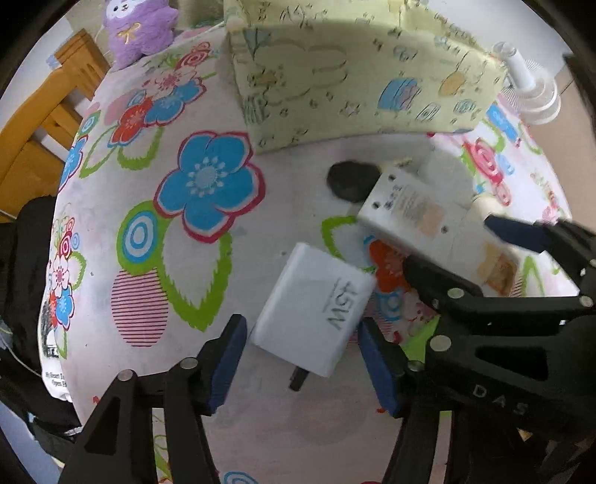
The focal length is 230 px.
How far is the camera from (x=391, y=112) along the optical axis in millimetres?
126

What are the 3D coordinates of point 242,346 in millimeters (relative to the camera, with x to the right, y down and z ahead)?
(-29, 43, 106)

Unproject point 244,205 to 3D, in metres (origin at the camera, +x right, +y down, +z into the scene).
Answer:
(-0.037, -0.035, 0.144)

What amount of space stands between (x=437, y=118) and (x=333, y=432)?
243mm

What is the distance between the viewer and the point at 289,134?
135 mm

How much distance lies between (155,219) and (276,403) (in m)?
0.151

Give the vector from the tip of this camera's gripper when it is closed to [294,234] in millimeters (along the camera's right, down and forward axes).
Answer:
(-3, -50, 10)

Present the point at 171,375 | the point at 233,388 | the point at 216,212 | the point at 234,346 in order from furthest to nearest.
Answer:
the point at 216,212 > the point at 233,388 > the point at 234,346 > the point at 171,375

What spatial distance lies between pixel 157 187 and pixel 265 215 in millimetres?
94

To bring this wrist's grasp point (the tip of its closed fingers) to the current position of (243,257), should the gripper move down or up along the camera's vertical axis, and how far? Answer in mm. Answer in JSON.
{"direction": "up", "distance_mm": 36}

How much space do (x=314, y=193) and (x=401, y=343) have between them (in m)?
0.112

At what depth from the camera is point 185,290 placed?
133 millimetres

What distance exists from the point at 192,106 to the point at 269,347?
0.217 m

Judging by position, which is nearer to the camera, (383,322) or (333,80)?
(333,80)

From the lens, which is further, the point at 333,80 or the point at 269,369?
the point at 269,369

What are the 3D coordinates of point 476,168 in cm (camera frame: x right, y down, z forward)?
(16.7, -8.6, 15.6)

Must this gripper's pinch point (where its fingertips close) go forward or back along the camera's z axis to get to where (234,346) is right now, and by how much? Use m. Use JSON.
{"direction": "back", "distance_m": 0.036}

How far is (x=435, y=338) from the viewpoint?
2.49 inches

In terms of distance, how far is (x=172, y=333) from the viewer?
128 mm

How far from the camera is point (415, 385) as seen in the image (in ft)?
0.198

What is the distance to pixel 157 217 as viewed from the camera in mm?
142

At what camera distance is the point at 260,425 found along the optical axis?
11.8 centimetres

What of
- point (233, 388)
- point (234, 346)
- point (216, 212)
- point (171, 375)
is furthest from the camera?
point (216, 212)

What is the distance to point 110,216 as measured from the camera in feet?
0.466

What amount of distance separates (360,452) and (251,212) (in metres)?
0.184

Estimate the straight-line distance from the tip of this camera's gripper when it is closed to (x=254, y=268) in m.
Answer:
0.041

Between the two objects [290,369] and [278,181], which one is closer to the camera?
[290,369]
